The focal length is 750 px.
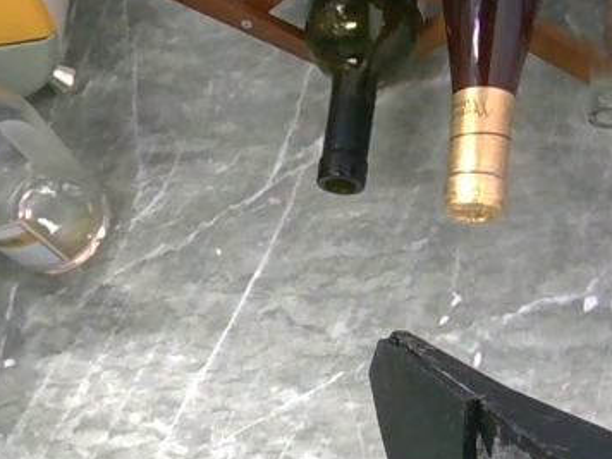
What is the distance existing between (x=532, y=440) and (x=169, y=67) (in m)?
0.557

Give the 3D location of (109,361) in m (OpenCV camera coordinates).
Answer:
(-0.141, 0.095, 0.516)

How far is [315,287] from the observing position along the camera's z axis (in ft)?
1.691

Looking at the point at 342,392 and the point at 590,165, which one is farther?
the point at 590,165

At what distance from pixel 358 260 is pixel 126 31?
290 millimetres

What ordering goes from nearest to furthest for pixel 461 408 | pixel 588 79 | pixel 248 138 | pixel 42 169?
1. pixel 461 408
2. pixel 42 169
3. pixel 588 79
4. pixel 248 138

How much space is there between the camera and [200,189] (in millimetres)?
558

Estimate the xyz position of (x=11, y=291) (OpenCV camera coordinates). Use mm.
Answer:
(-228, 48, 550)

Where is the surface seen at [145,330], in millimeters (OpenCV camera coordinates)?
(-115, 73, 521)

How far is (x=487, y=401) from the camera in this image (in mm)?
104

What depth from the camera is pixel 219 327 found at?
0.514 metres

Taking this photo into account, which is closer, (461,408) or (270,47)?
(461,408)

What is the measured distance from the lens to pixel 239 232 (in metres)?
0.539

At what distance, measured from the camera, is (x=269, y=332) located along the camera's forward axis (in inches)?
19.97

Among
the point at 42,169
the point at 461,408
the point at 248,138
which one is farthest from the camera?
the point at 248,138

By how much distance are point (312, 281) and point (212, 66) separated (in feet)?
0.661

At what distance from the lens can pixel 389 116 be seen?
557 millimetres

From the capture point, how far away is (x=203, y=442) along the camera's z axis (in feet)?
1.590

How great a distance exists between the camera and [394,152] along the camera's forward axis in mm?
545

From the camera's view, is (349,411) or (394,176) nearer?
(349,411)

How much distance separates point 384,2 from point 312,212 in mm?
148

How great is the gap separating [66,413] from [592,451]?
475 millimetres

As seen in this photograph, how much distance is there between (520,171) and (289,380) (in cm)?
20.7
